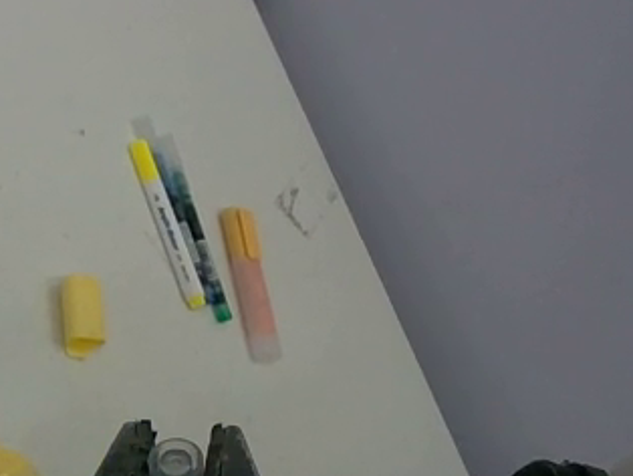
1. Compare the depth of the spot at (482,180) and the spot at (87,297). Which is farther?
The more distant is the spot at (482,180).
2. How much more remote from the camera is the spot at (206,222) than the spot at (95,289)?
131 millimeters, approximately.
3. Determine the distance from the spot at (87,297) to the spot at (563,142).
Roughly 437 millimeters in a straight line.
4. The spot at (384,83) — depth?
Around 771 millimeters.
